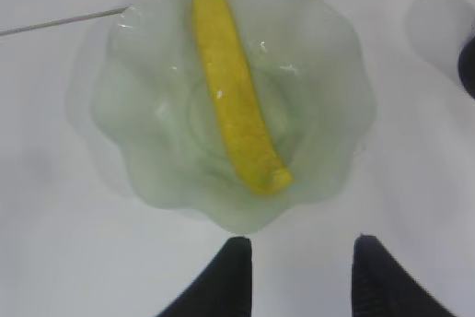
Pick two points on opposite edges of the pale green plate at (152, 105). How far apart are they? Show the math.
Actual span ~ 21.0 cm
Edge pixels: (120, 148), (357, 39)
Span in pixels = sqrt((357 - 120)**2 + (148 - 39)**2) = 261 px
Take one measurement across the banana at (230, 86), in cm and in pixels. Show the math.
Actual span ~ 3.7 cm
Edge pixels: (209, 95), (250, 80)
Span in pixels = sqrt((250 - 209)**2 + (95 - 80)**2) = 44 px
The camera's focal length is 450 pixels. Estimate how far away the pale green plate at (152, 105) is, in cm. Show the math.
Distance = focal length * actual span / span in pixels = 450 * 21.0 / 261 = 36.2 cm
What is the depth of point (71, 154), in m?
0.377
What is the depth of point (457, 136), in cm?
43.2
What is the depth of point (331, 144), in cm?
38.0
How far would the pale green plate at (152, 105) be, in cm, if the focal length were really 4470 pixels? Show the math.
Distance = focal length * actual span / span in pixels = 4470 * 21.0 / 261 = 359.7 cm
